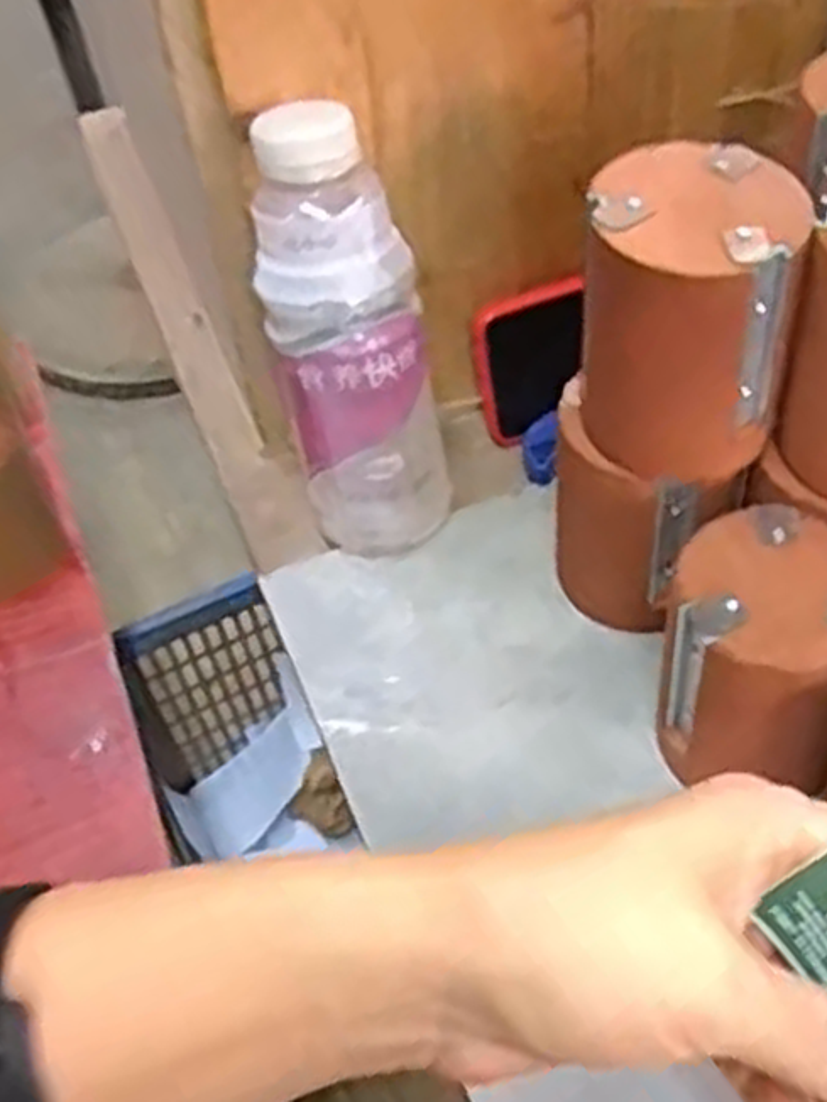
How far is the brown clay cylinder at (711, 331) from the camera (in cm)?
46.8
